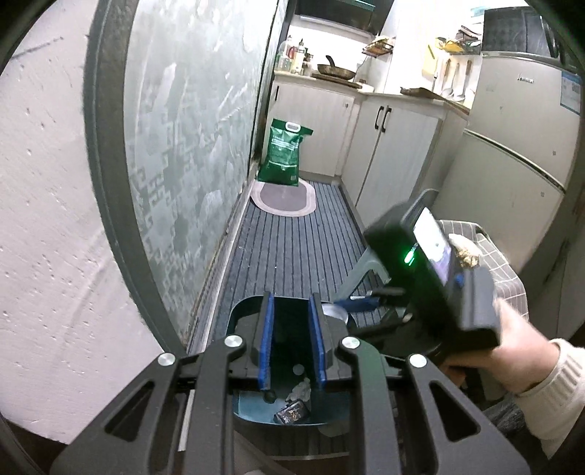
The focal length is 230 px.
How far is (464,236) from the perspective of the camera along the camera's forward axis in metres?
0.355

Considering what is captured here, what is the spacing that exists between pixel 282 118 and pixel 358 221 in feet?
2.691

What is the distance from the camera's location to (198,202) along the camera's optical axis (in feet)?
1.392

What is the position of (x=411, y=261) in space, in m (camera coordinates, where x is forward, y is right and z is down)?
(0.112, 0.067, 0.010)

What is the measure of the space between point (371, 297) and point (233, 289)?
0.592 m

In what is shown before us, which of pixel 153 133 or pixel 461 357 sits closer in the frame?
pixel 461 357

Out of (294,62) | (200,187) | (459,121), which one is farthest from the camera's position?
(294,62)

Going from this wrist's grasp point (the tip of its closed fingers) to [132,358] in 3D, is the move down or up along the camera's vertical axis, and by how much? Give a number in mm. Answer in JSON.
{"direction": "down", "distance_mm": 68}

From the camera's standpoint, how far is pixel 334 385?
0.228 ft

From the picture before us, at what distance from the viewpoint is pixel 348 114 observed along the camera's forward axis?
1275mm

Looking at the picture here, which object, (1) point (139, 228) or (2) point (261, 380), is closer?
(2) point (261, 380)

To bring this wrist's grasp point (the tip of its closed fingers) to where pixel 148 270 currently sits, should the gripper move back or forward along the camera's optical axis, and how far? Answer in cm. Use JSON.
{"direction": "forward", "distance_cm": 11.1}

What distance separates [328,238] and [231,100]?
0.754 m

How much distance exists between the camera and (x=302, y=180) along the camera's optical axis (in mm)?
1574

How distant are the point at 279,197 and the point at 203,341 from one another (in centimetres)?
95.8

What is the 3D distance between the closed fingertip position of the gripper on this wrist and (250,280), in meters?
0.667

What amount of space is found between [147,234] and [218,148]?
32.6cm

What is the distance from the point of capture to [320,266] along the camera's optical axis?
2.956 ft

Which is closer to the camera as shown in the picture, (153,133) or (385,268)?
(385,268)

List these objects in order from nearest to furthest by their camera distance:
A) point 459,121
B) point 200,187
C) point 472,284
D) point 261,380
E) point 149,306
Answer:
1. point 261,380
2. point 472,284
3. point 149,306
4. point 200,187
5. point 459,121

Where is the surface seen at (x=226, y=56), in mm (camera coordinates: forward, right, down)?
(332, -132, -385)

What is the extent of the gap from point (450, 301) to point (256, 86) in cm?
96.3

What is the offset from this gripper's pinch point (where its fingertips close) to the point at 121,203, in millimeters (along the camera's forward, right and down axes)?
(34, -157, -71)

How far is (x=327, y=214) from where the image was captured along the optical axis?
1250mm

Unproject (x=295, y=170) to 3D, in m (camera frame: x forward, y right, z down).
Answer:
(1.412, 0.033, -0.470)

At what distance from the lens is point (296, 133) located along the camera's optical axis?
1337 mm

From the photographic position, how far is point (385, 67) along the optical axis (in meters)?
1.106
